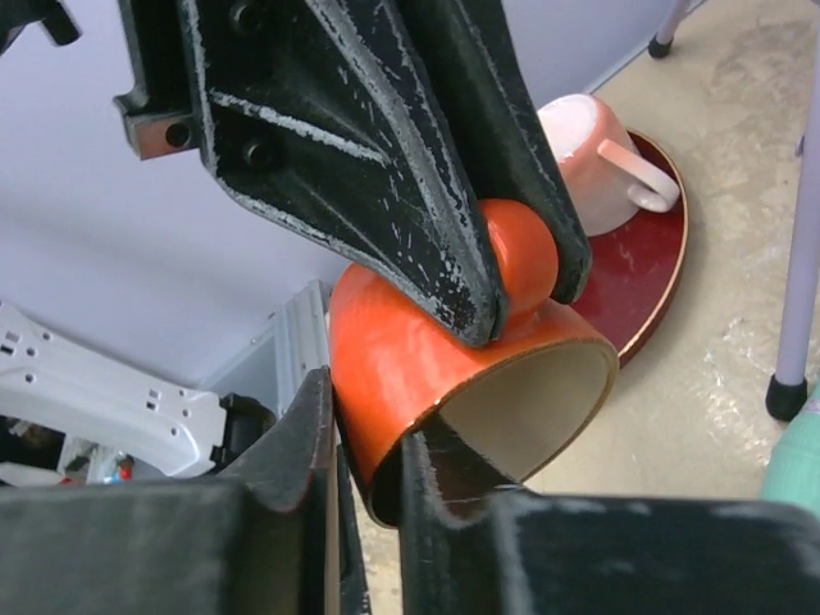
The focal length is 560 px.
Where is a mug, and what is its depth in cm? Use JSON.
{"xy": [618, 185], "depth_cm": 43.2}
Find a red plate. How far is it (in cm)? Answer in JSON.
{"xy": [622, 304], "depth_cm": 43.2}
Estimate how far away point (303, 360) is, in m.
0.694
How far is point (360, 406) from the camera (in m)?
0.115
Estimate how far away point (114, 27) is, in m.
0.507
